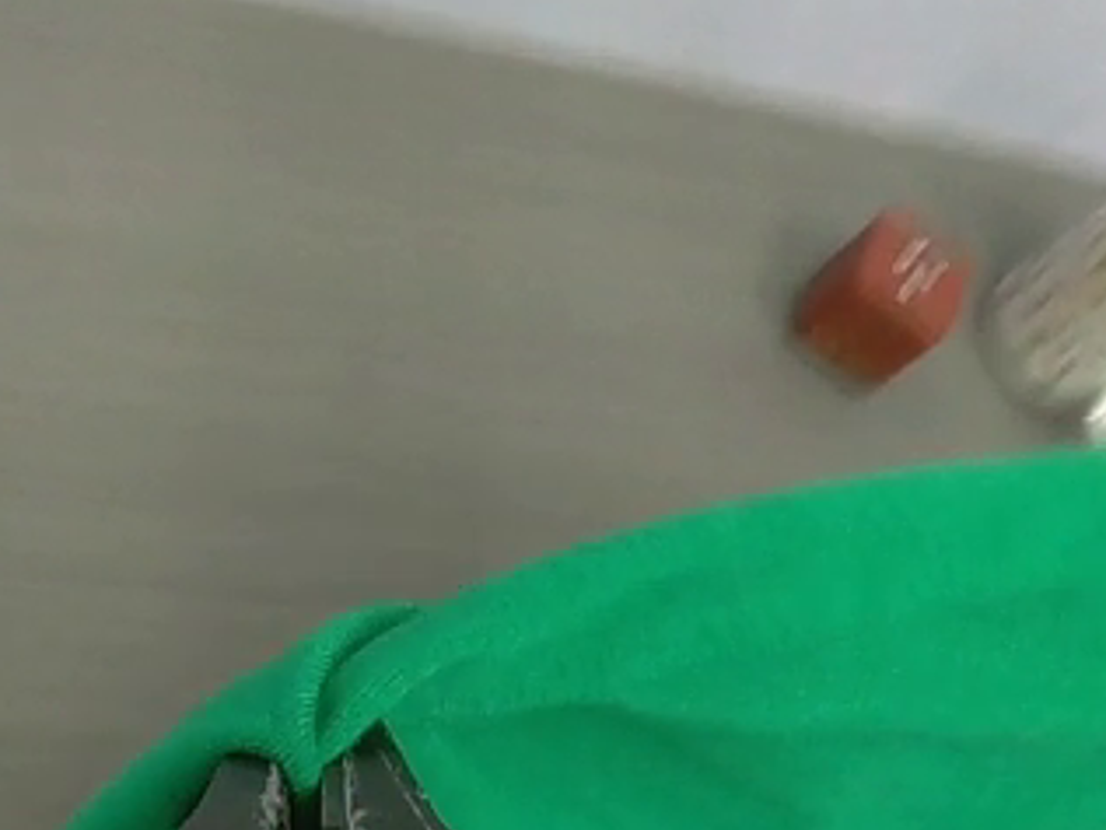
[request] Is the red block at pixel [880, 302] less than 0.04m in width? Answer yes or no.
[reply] no
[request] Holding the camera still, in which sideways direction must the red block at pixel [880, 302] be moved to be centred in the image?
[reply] left
